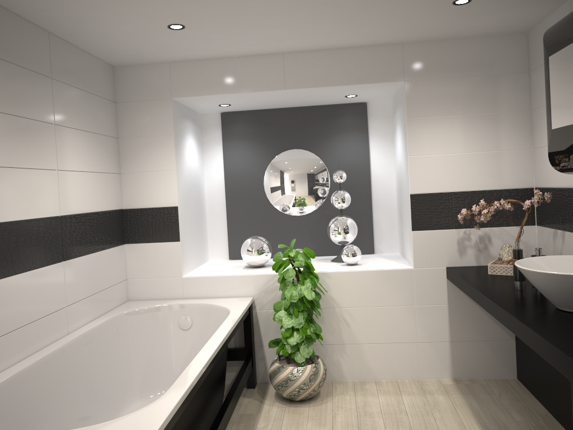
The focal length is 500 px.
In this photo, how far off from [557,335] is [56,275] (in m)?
2.65

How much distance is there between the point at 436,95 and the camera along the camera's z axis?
12.0 feet

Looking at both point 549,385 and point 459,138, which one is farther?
point 459,138

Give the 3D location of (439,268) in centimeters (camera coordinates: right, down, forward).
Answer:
(114, 52, 370)

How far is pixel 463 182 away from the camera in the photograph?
367cm

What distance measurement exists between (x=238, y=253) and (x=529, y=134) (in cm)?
265

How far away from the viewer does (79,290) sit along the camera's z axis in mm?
3206

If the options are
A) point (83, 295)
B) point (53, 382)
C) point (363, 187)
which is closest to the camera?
point (53, 382)

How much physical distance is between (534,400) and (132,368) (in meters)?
2.76

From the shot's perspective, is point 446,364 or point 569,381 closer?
point 569,381

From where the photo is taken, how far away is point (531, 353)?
132 inches

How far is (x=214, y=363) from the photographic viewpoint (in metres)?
2.64

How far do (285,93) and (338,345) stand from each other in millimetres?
1996

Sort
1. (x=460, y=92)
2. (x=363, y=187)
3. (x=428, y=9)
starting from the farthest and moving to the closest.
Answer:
1. (x=363, y=187)
2. (x=460, y=92)
3. (x=428, y=9)

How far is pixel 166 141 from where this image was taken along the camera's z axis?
388cm

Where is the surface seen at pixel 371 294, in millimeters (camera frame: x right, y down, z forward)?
(646, 723, 3756)

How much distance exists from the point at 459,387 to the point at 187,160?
2.75m

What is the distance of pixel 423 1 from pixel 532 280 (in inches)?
64.9

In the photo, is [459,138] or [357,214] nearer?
[459,138]

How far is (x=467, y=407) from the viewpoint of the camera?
3255mm

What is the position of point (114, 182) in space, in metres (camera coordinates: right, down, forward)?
(-1.32, -0.13, 3.82)

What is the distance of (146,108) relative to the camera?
389 cm

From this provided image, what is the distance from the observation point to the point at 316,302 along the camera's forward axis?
3560 millimetres
